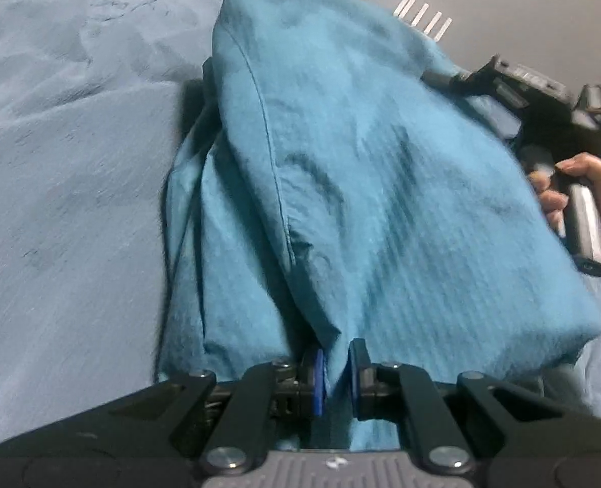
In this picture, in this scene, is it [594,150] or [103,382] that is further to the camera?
[594,150]

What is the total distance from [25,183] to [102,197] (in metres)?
0.048

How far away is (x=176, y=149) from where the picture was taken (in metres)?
0.252

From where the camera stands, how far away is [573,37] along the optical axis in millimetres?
1804

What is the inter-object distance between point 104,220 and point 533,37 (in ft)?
8.781

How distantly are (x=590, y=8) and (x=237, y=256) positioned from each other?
2919 millimetres

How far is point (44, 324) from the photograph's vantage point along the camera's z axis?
0.442 feet

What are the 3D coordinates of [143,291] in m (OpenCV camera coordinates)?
(-0.076, 0.022, 0.172)

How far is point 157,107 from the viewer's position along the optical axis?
26.9 cm

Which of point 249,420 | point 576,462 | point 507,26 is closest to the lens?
point 576,462

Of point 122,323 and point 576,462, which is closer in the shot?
point 576,462

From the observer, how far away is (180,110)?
28.1 cm

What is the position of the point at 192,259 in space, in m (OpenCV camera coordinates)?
(-0.047, 0.006, 0.164)

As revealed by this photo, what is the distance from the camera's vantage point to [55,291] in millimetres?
146

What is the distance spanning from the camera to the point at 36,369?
121 mm

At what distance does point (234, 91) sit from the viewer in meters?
0.187

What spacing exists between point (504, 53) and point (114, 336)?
8.594 feet

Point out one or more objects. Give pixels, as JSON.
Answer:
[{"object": "teal garment", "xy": [356, 181]}]
